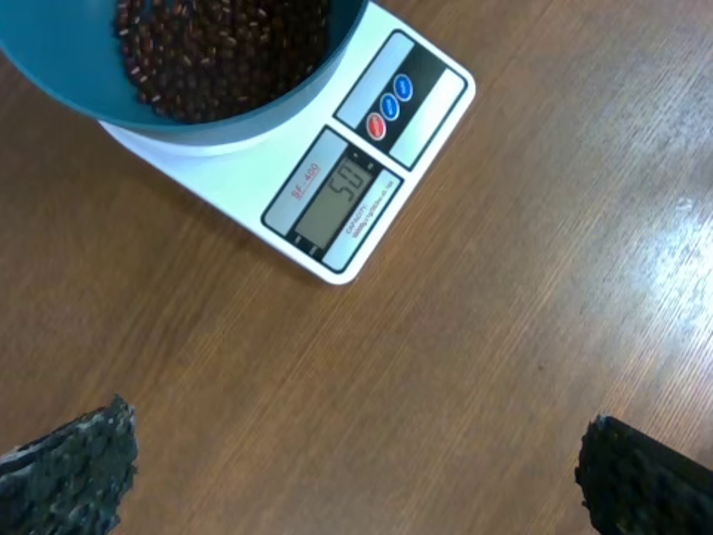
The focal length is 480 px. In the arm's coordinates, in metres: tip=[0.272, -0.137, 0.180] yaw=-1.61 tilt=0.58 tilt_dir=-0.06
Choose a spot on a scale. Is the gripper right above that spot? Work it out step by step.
Scale: at (314, 183)
Where the gripper would land: (358, 366)
Gap right in the image ≈ -0.027 m
Gap up in the image ≈ 0.103 m
Image right, in the arm's axes = (cos(yaw), sin(yaw)) = (cos(-1.61), sin(-1.61)) = (-0.039, -0.999)
Image up, in the arm's axes = (-sin(yaw), cos(yaw)) = (0.999, -0.039)
Move = gap right * image right + gap up * image up = -0.027 * (-0.039, -0.999) + 0.103 * (0.999, -0.039) = (0.104, 0.023) m
New position = tip + move = (0.272, -0.137) + (0.104, 0.023) = (0.376, -0.114) m
Distance to move = sqrt(0.104^2 + 0.023^2) = 0.107 m
Lined up (within 0.02 m)? 0.107 >= 0.02, so no
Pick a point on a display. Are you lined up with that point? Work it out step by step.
Display: at (346, 185)
Where the gripper would land: (358, 366)
Gap right in the image ≈ -0.009 m
Gap up in the image ≈ 0.104 m
Image right, in the arm's axes = (cos(yaw), sin(yaw)) = (cos(-1.61), sin(-1.61)) = (-0.039, -0.999)
Image up, in the arm's axes = (-sin(yaw), cos(yaw)) = (0.999, -0.039)
Move = gap right * image right + gap up * image up = -0.009 * (-0.039, -0.999) + 0.104 * (0.999, -0.039) = (0.104, 0.005) m
New position = tip + move = (0.272, -0.137) + (0.104, 0.005) = (0.376, -0.132) m
Distance to move = sqrt(0.104^2 + 0.005^2) = 0.104 m
Lined up (within 0.02 m)? 0.104 >= 0.02, so no
